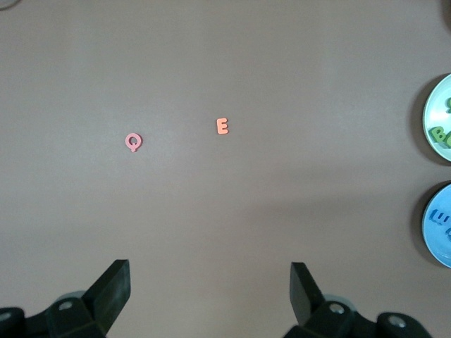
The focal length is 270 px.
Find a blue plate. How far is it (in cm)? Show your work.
Pixel: (437, 213)
Endpoints: (436, 193), (436, 259)
Apparent span = 259 - 193 = 66 px
True span: about 14.1 cm
Depth = focal length * true span / apparent span = 270 * 14.1 / 66 = 57.7 cm
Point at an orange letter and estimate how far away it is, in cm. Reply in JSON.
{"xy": [221, 121], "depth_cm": 57.3}
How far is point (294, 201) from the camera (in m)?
0.588
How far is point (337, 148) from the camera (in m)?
0.582
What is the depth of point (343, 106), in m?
0.577
